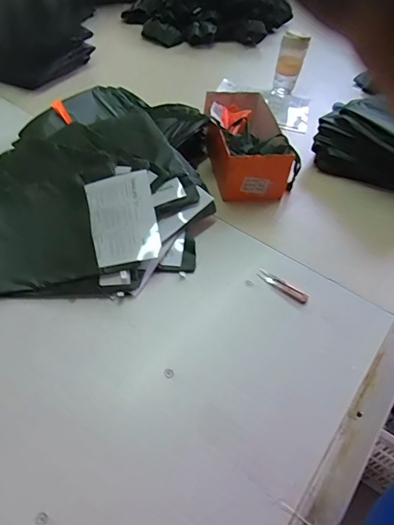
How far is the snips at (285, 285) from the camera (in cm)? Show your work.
Opposite edges: (258, 271), (307, 301)
True size ≈ 11.0 cm
Size in the image = √((307 - 258)² + (301 - 271)²) = 57 px
Focal length ≈ 400 px
Distance = focal length · true size / size in the image = 400 · 11.0 / 57 = 77.2 cm
